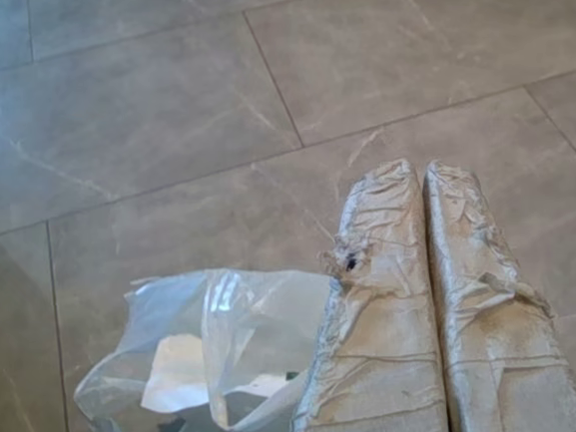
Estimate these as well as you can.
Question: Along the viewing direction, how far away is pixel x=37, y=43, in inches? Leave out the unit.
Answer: 52

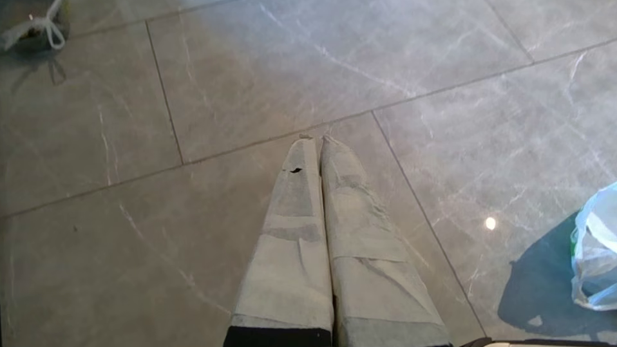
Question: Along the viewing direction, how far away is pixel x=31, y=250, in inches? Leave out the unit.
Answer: 28

